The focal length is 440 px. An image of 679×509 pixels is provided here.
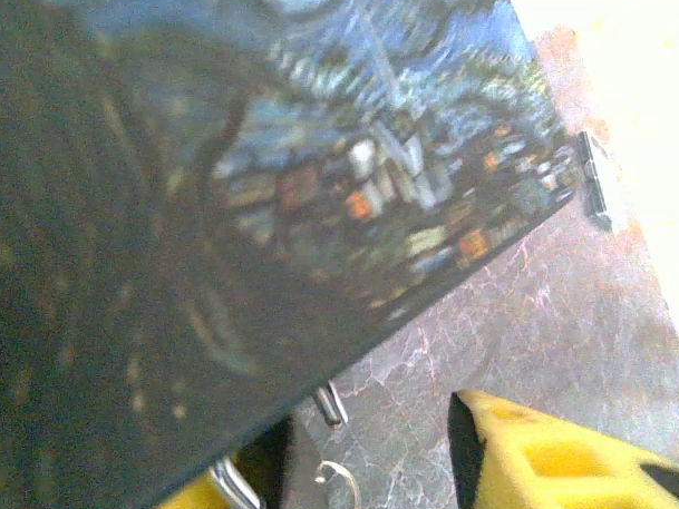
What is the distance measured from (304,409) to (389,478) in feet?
0.133

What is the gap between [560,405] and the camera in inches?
9.37

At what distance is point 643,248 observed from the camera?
1.619ft

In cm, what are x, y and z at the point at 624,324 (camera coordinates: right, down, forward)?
(23.7, 5.8, 36.5)

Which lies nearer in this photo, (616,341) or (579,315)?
(579,315)

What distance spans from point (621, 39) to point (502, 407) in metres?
0.684

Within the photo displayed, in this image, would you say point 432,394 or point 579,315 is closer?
point 432,394

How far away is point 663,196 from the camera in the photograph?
55.7 centimetres

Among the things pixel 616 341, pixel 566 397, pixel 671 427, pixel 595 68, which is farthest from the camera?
pixel 595 68

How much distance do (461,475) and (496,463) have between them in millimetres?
14

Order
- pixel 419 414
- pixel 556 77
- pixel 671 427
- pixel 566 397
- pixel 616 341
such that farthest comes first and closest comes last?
1. pixel 556 77
2. pixel 671 427
3. pixel 616 341
4. pixel 566 397
5. pixel 419 414

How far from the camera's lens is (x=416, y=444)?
0.151 metres

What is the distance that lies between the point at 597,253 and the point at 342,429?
319 millimetres

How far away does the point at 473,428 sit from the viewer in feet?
0.242

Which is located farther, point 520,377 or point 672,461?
point 672,461

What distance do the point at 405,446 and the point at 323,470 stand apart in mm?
37

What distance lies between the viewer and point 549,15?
0.361m

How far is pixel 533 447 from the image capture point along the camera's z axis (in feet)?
0.232

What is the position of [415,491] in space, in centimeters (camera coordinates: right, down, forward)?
(2.5, 7.9, 14.5)

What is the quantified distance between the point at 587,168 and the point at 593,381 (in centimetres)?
21.2

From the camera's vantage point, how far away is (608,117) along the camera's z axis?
0.597 m

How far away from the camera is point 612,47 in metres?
0.591

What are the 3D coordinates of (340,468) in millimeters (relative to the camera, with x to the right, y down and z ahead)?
(0, 62, 127)
